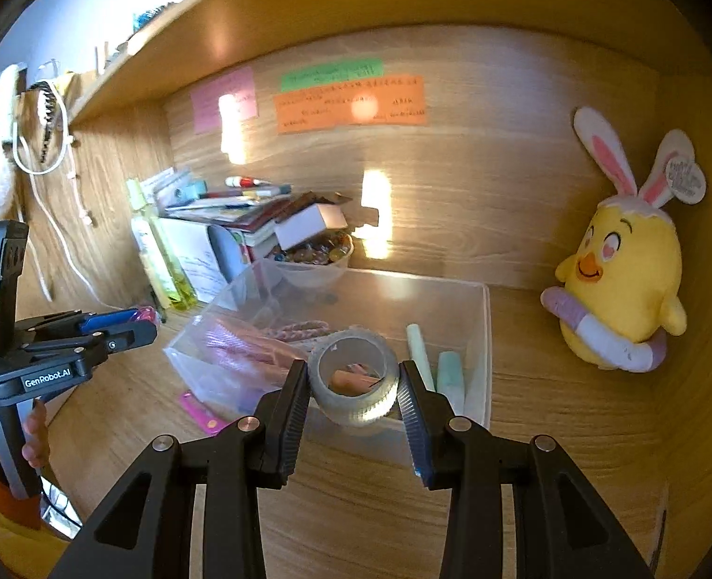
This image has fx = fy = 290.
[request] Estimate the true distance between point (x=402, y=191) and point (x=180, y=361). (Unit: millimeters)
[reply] 316 mm
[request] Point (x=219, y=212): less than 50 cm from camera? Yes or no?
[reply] Yes
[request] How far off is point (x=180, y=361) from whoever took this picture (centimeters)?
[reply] 21.0 cm
